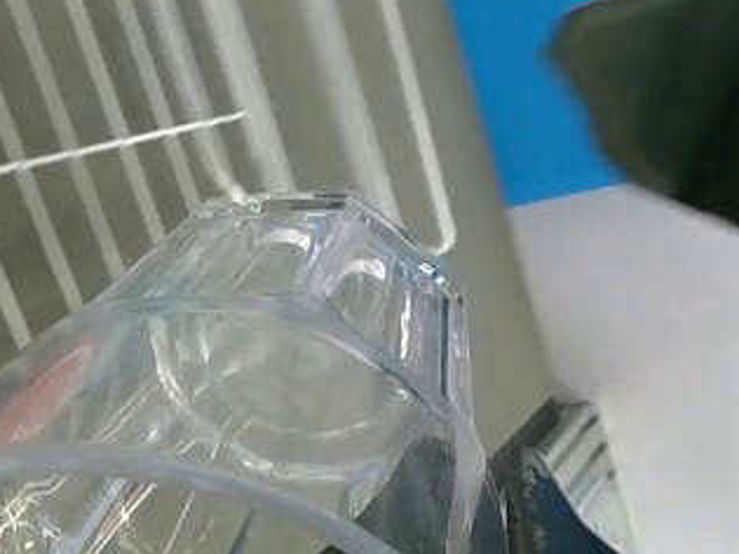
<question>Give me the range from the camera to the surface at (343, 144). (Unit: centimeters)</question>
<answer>It's roughly 60.5 cm from the lens.</answer>
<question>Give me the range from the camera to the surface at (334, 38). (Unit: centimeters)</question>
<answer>It's roughly 61.5 cm from the lens.</answer>
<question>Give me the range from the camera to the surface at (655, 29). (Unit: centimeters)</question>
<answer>It's roughly 21.3 cm from the lens.</answer>
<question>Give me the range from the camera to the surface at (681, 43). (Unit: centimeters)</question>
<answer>It's roughly 22.3 cm from the lens.</answer>
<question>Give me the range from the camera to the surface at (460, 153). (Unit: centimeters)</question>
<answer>It's roughly 72.7 cm from the lens.</answer>
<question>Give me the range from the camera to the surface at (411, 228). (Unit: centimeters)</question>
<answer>It's roughly 65.0 cm from the lens.</answer>
